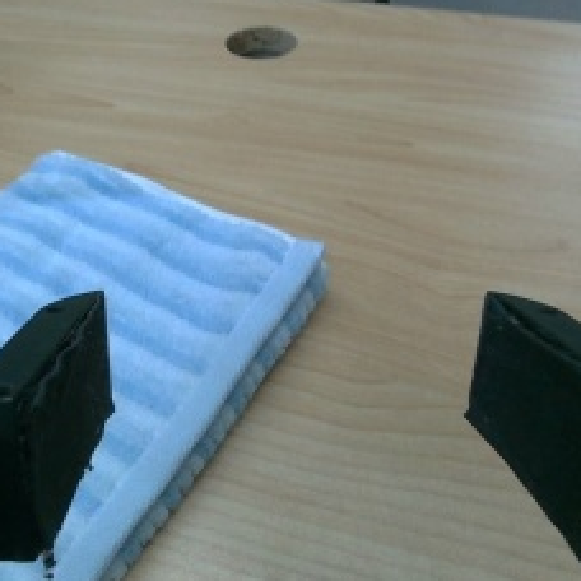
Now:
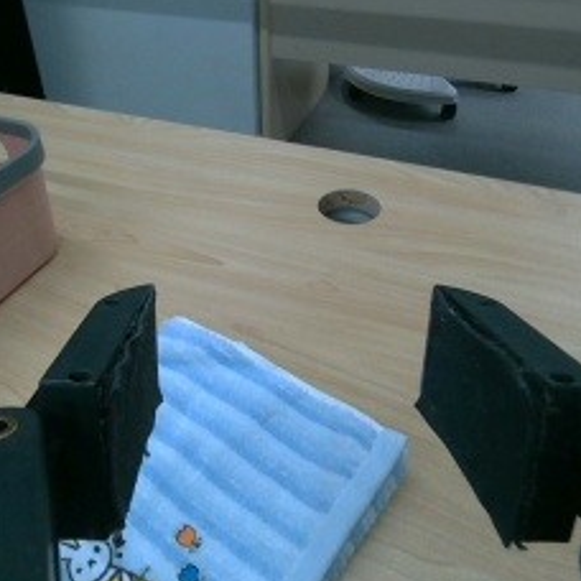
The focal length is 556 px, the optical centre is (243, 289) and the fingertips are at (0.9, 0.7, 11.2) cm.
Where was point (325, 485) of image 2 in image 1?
[228, 305]
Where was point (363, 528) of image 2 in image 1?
[274, 348]
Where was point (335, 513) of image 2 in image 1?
[238, 332]
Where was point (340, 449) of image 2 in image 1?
[245, 265]
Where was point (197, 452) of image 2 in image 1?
[72, 286]
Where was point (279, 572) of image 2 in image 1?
[171, 402]
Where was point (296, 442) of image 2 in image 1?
[195, 267]
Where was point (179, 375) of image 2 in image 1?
[53, 211]
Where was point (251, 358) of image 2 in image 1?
[139, 184]
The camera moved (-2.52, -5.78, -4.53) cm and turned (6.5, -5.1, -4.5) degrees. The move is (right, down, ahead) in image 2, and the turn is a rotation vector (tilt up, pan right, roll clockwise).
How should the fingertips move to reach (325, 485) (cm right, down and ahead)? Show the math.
Match in image 1: (228, 305)
Lens distortion: small
With the camera's turn undone = (228, 305) rotated by (-6.5, 5.1, 4.5) degrees = (274, 369)
Shift in y = 369 - 485 = -116 px
Pixels from centre = 369 - 289 = 80 px
Depth = (focal length * move down - pixels from centre * move ahead) / shift = (556 * (-5.78) - 80 * (-4.53)) / (-116) = (-3213.68 - (-362.4)) / (-116) = -2851.28 / (-116) = 24.6 cm
Right of the camera = (x - centre x) * depth / focal length = (325 - 243) * 24.6 / 556 = 3.6 cm
Down from the camera = (y - centre y) * depth / focal length = (485 - 289) * 24.6 / 556 = 8.7 cm
From the fingertips = (right, down, depth) - fingertips = (3.6, 8.7, 24.6) - (0.9, 0.7, 11.2) = (2.7, 8.0, 13.4) cm
If I closed now, would that point be between the fingertips? no
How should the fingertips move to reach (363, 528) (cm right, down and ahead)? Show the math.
Match in image 1: (274, 348)
Lens distortion: small
With the camera's turn undone = (274, 348) rotated by (-6.5, 5.1, 4.5) degrees = (318, 418)
Shift in y = 418 - 528 = -110 px
Pixels from centre = 418 - 289 = 129 px
Depth = (focal length * move down - pixels from centre * move ahead) / shift = (556 * (-5.78) - 129 * (-4.53)) / (-110) = (-3213.68 - (-584.37)) / (-110) = -2629.31 / (-110) = 23.9 cm
Right of the camera = (x - centre x) * depth / focal length = (363 - 243) * 23.9 / 556 = 5.2 cm
Down from the camera = (y - centre y) * depth / focal length = (528 - 289) * 23.9 / 556 = 10.3 cm
From the fingertips = (right, down, depth) - fingertips = (5.2, 10.3, 23.9) - (0.9, 0.7, 11.2) = (4.3, 9.6, 12.7) cm
If I closed now, would that point be between the fingertips? no
